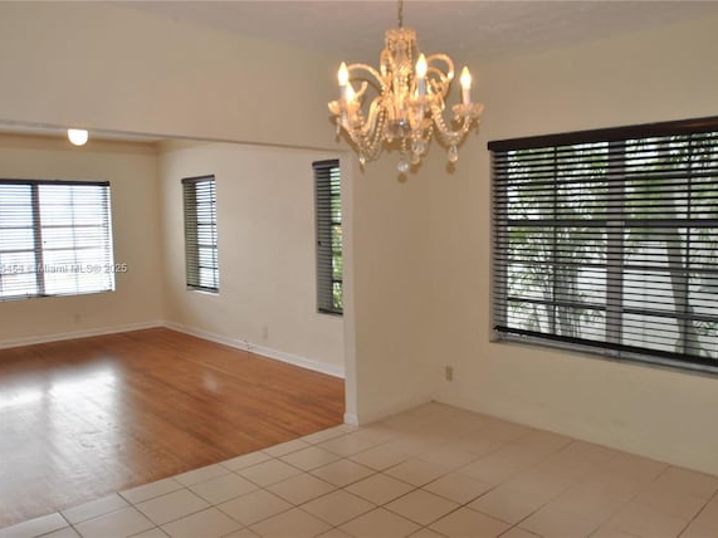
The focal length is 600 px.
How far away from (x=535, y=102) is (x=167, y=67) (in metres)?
2.40

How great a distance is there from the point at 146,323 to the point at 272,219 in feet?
10.1

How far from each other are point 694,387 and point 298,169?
395 centimetres

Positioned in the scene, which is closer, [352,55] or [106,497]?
[106,497]

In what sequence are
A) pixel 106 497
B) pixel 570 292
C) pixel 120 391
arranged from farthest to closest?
1. pixel 120 391
2. pixel 570 292
3. pixel 106 497

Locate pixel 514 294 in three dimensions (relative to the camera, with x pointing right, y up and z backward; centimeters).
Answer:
(115, -19, -441)

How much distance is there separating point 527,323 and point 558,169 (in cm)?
113

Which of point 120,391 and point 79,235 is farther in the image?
point 79,235

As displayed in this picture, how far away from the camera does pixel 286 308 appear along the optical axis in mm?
6286

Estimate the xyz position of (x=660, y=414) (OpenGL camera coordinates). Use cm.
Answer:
(186, -89, -366)

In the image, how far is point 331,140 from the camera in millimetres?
4140

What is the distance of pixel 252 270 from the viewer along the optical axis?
6.69 m

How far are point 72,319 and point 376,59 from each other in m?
5.57

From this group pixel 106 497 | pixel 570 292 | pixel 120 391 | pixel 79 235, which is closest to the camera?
pixel 106 497

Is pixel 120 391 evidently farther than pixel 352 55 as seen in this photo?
Yes

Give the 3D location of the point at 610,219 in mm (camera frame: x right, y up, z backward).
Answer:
(1602, 316, -3786)

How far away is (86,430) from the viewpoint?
4.44 metres

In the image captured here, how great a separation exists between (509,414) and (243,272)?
141 inches

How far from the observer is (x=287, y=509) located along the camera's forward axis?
125 inches

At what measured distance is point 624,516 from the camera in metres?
3.03

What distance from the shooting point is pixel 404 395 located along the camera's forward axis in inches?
186

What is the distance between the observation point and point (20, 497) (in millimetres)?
3372

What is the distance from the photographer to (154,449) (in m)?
4.05
